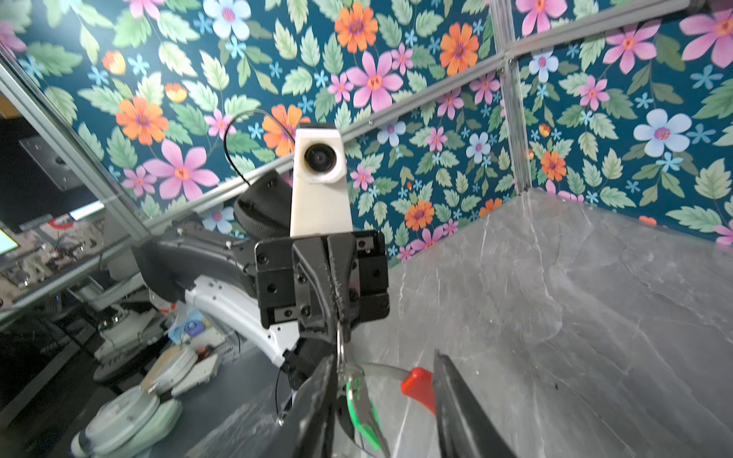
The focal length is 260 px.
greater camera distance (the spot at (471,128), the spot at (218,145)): The spot at (471,128).
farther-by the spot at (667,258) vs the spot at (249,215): 22.6 cm.
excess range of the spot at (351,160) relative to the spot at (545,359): 29.2 cm.
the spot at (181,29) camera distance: 52.4 cm.
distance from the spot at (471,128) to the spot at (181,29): 74.0 cm.
